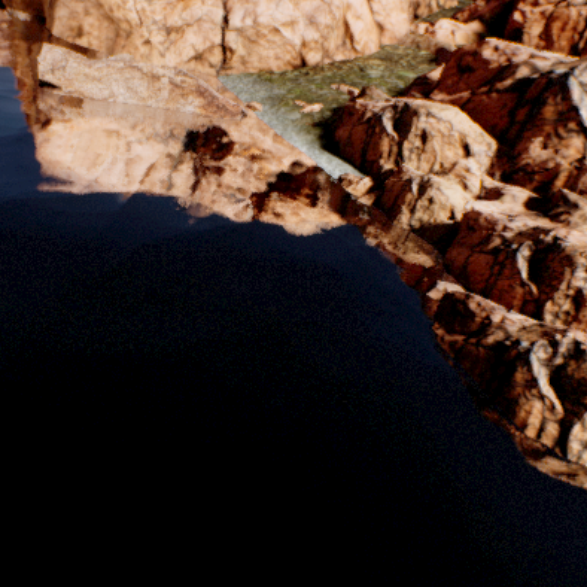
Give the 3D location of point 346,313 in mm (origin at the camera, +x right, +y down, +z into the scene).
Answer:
(1568, 608, 15559)

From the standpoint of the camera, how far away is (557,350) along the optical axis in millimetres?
14429

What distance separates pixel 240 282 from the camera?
15064mm

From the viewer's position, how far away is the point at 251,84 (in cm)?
3771

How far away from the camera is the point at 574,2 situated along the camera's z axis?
148 ft

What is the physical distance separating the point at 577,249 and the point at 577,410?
6.43m

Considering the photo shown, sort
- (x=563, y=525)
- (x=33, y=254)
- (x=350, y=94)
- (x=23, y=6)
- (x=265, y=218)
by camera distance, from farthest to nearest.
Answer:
(x=23, y=6), (x=350, y=94), (x=265, y=218), (x=33, y=254), (x=563, y=525)

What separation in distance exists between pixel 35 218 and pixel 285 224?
9.56m

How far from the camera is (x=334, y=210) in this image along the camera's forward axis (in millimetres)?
22291

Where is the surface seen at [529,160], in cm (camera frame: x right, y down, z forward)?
(1087, -634, 2408)

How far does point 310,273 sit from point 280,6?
1313 inches

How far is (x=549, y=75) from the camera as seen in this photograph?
2524 centimetres

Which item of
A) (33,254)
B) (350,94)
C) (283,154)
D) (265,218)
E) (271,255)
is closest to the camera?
(33,254)

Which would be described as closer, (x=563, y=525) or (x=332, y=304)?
(x=563, y=525)

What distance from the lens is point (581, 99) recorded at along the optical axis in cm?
2401

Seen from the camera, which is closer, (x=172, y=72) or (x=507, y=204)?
(x=507, y=204)

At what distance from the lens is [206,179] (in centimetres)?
2090

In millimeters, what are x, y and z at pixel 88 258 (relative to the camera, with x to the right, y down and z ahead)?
(-6114, -1043, 13409)

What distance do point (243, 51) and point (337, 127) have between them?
15.4 m

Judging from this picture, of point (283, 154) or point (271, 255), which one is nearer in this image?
point (271, 255)

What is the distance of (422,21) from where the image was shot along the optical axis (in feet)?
180

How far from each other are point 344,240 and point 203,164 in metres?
7.86

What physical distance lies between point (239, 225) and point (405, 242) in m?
7.80
